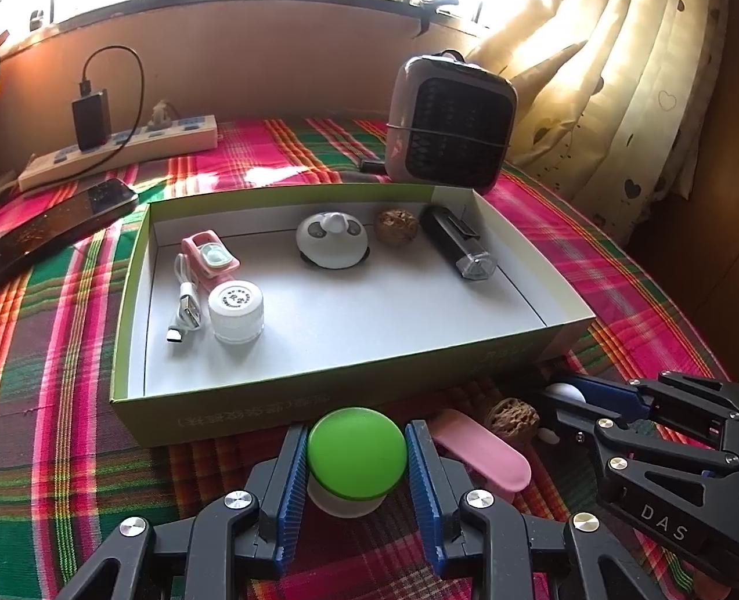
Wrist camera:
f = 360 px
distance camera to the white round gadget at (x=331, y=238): 21.4 centimetres
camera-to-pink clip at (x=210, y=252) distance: 17.8 centimetres
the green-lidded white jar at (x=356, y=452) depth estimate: 10.4 centimetres
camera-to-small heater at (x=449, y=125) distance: 28.6 centimetres
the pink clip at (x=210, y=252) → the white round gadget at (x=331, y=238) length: 7.2 centimetres
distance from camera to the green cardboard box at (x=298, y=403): 12.7 centimetres
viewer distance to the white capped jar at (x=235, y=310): 15.4 centimetres
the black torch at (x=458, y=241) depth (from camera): 23.7 centimetres
